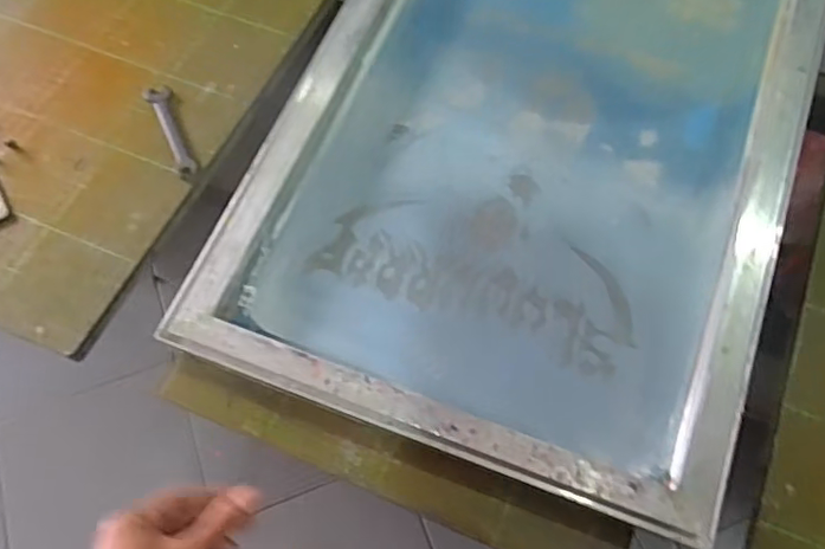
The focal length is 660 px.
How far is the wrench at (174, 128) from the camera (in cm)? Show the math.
Edge pixels: (149, 88), (190, 179)
True size across the line of sight ≈ 10.2 cm
Apparent size = sqrt((190 - 149)^2 + (179 - 88)^2) = 100 px
Depth = focal length * true size / apparent size = 660 * 10.2 / 100 = 67.3 cm
